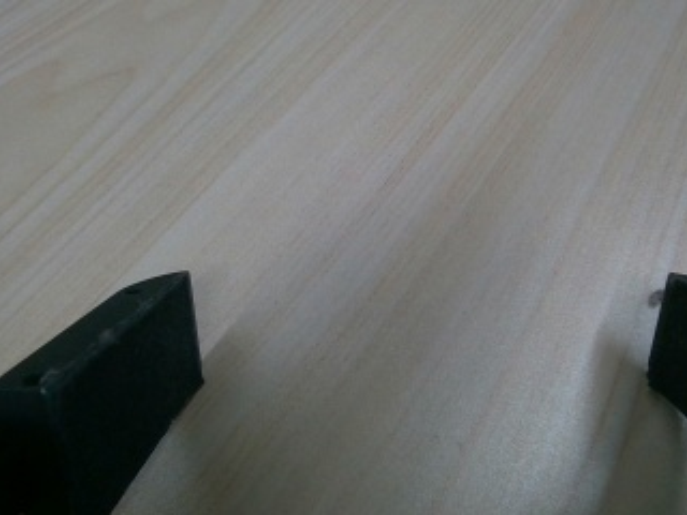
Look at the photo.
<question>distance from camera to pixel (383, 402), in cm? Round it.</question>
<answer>Approximately 9 cm.</answer>
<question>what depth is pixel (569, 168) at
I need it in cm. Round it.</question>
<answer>Pixel (569, 168) sits about 12 cm away.</answer>
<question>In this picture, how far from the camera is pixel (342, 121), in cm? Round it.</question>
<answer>The camera is 13 cm from pixel (342, 121).</answer>
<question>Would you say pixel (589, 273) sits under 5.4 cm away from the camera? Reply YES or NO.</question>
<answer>NO</answer>
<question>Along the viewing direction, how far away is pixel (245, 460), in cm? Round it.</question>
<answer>Estimated at 9 cm.</answer>
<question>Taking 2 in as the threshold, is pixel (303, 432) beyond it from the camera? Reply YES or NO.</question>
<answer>YES</answer>
